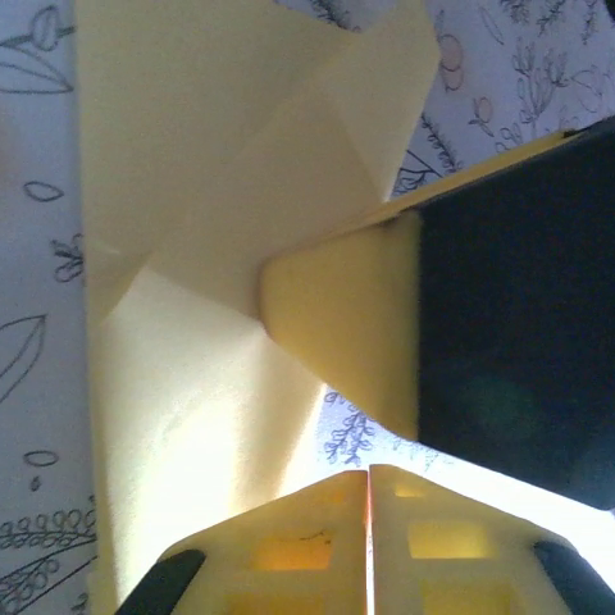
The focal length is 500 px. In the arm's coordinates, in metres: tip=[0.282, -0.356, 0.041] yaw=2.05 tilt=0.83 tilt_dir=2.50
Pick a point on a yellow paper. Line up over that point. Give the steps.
Yellow paper: pixel (246, 124)
Spot straight below the gripper: (294, 454)
Error right in the image ~ -0.011 m
Error up in the image ~ 0.069 m
Image right, in the arm's axes = (cos(yaw), sin(yaw)) = (cos(2.05), sin(2.05)) = (-0.461, 0.887)
Image up, in the arm's axes = (-sin(yaw), cos(yaw)) = (-0.887, -0.461)
Move = error right * image right + error up * image up = -0.011 * (-0.461, 0.887) + 0.069 * (-0.887, -0.461) = (-0.056, -0.042) m
Goal = tip + move = (0.282, -0.356) + (-0.056, -0.042) = (0.226, -0.398) m
Distance to move = sqrt((-0.056)**2 + (-0.042)**2) = 0.070 m
Lined up to begin with (within 0.02 m)? 0.070 >= 0.02, so no
